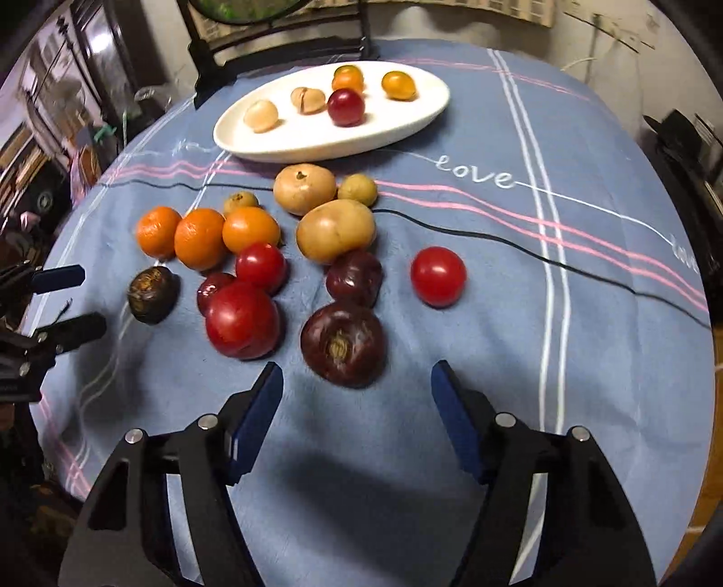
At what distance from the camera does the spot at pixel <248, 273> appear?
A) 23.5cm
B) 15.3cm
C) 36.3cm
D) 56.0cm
B)
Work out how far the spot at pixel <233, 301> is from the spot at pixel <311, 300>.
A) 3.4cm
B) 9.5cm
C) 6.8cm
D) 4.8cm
D)
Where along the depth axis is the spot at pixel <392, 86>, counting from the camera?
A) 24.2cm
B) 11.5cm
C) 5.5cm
A)
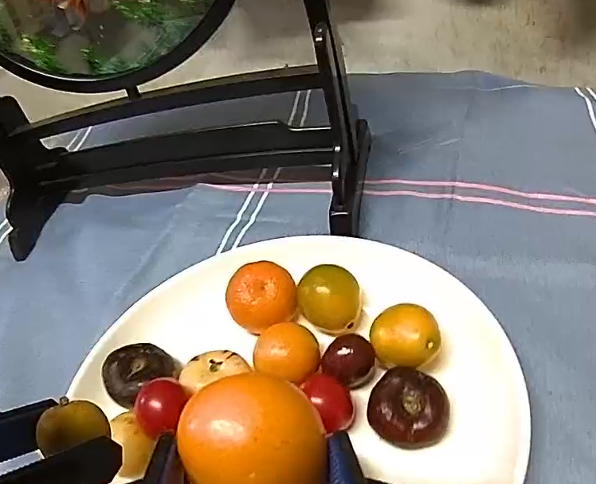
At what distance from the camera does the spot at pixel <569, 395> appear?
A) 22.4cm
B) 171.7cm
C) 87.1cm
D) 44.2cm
A)
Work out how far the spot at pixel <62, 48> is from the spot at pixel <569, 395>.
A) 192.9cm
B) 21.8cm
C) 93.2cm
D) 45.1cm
D)
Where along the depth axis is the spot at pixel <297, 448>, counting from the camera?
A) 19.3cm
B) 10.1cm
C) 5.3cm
B)
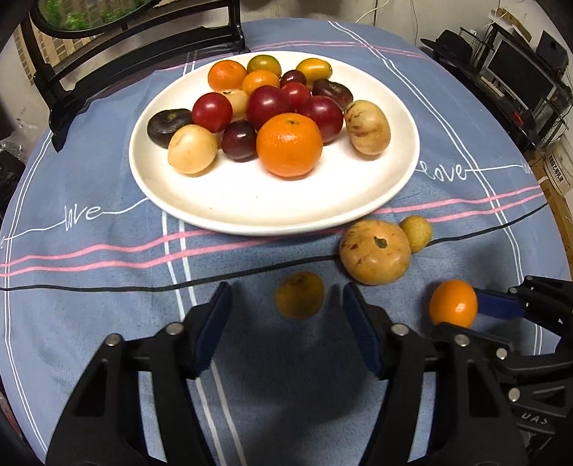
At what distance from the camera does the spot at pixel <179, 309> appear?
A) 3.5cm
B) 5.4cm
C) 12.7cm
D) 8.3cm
C)
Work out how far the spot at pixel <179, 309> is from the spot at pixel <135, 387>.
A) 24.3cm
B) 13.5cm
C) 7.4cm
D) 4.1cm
C)
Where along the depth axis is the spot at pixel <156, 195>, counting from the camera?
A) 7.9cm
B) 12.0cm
B)
